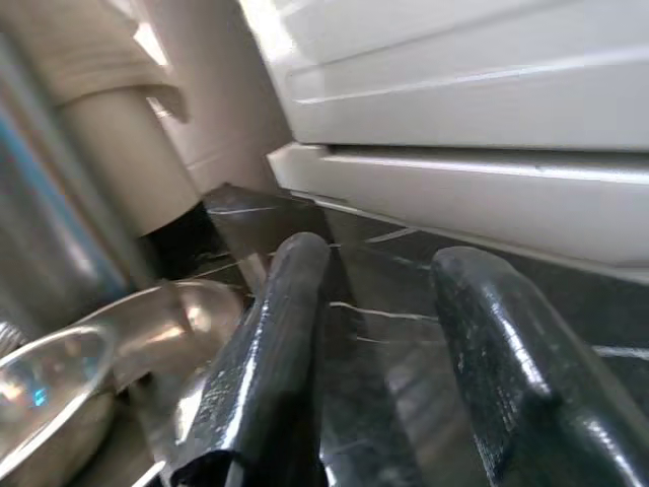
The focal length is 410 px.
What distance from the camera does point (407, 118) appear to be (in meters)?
0.318

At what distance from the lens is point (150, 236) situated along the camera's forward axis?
1.210 ft

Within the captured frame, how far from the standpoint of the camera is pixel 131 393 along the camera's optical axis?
0.231m

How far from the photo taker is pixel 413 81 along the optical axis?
296 millimetres

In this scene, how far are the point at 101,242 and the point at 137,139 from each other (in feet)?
0.412

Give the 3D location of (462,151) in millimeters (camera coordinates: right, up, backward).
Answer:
(96, 63, -290)

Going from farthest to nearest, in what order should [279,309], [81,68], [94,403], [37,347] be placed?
[81,68]
[37,347]
[94,403]
[279,309]

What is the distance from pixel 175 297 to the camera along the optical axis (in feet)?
0.955

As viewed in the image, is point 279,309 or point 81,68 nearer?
point 279,309

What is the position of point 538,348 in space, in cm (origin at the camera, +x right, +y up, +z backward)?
(3.1, -1.6, -6.0)

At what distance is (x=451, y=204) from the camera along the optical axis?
0.312 meters

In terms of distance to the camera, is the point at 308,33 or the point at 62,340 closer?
the point at 62,340

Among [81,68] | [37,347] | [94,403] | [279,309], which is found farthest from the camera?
[81,68]

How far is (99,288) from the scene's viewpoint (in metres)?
0.317

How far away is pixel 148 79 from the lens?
0.393m

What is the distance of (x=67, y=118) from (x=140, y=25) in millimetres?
162

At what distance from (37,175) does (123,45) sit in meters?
0.158

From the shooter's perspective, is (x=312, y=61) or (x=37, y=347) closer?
(x=37, y=347)

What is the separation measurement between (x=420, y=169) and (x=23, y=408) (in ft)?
0.993

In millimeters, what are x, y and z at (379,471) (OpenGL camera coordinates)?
(19, -82, -146)

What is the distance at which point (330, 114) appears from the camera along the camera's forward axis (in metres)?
0.406

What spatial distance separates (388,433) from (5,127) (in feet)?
1.005
